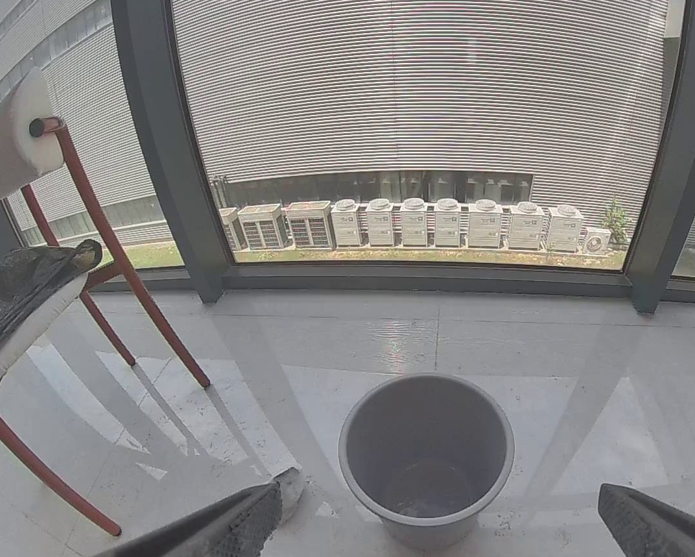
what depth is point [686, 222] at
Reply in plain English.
It's 59.9 cm away.

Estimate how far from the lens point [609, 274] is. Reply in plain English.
Depth: 86.9 cm.

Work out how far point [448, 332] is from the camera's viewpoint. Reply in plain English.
That's 84.9 cm.

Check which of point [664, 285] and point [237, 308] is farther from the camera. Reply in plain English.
My answer is point [237, 308].

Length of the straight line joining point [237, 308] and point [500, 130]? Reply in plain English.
~94.9 cm

